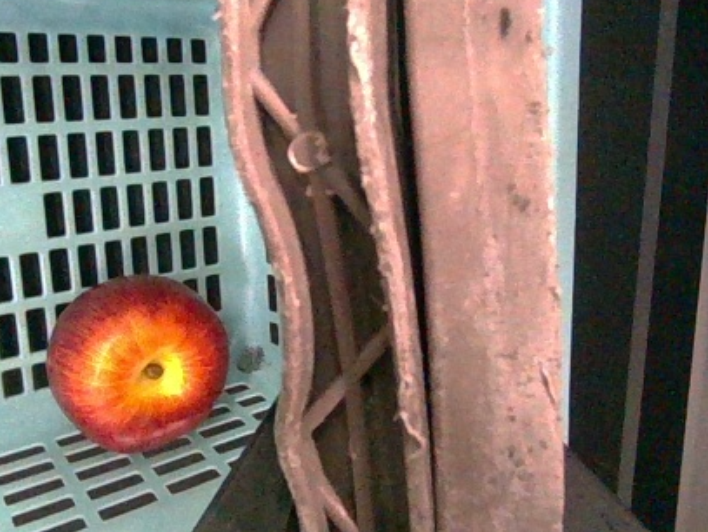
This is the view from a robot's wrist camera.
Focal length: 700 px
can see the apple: yes
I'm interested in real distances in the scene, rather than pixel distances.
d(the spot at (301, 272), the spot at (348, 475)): 0.022 meters
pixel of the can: no can in view
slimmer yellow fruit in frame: no
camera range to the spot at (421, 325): 0.070 meters
